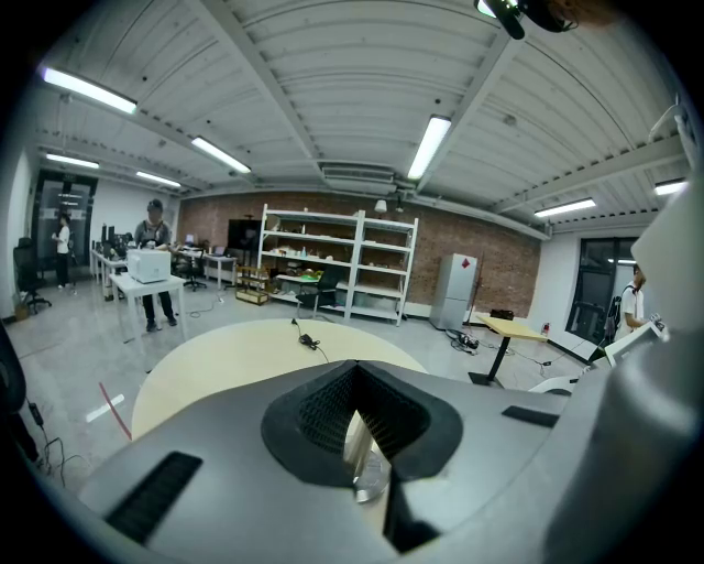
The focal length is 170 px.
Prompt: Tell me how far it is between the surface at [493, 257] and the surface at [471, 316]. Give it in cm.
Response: 148.9 cm

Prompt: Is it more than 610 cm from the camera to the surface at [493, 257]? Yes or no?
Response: No

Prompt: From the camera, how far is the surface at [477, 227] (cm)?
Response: Depth: 315.7 cm.

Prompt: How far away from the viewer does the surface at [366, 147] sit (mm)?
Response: 2129 mm.

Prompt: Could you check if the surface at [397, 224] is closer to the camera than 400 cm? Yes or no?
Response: Yes

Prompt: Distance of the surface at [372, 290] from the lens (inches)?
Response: Close to 119.7 in.

